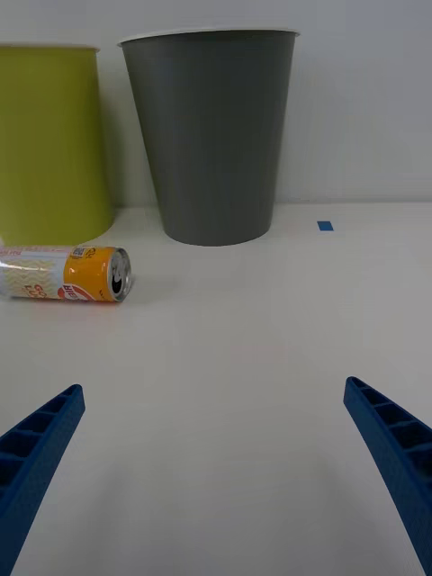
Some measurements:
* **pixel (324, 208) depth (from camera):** 56.9 cm
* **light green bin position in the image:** (45, 144)
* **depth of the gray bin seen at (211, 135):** 38.2 cm
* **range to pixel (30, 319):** 33.3 cm
